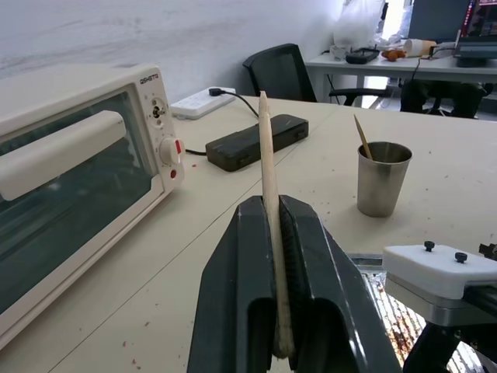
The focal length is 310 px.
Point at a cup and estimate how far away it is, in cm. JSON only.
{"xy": [382, 175], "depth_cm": 35.6}
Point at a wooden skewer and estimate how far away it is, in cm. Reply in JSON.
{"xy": [283, 347], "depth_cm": 6.6}
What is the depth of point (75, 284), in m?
0.33
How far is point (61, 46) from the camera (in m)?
0.60
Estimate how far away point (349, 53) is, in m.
1.50
